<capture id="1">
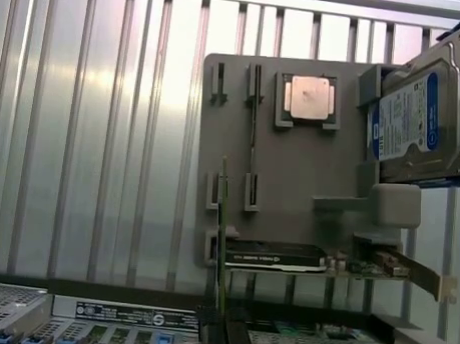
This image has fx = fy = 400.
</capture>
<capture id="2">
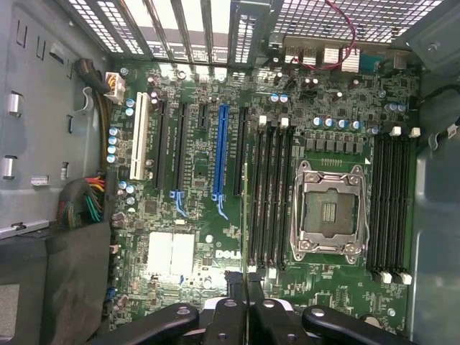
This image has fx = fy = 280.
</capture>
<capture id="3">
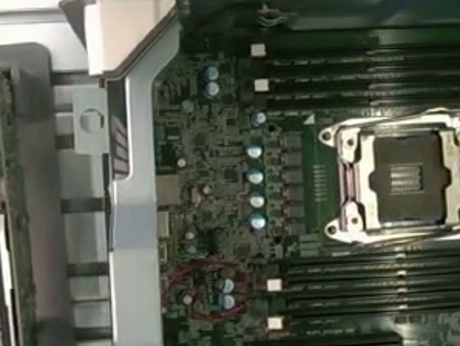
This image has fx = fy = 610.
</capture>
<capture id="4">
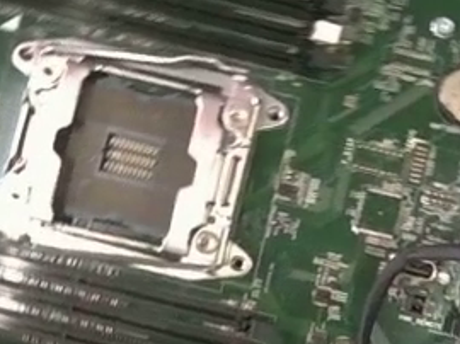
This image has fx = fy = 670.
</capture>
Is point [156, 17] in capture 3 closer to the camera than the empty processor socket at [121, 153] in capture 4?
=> yes
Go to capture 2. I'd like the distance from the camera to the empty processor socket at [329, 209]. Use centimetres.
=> 29 cm
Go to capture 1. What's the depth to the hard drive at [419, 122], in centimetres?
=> 31 cm
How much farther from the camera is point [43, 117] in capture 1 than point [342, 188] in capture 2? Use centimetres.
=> 10 cm
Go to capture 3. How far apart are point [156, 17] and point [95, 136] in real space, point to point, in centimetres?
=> 5 cm
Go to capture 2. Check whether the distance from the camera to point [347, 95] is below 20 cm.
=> no
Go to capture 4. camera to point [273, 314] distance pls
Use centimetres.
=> 24 cm
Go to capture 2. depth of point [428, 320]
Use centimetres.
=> 27 cm
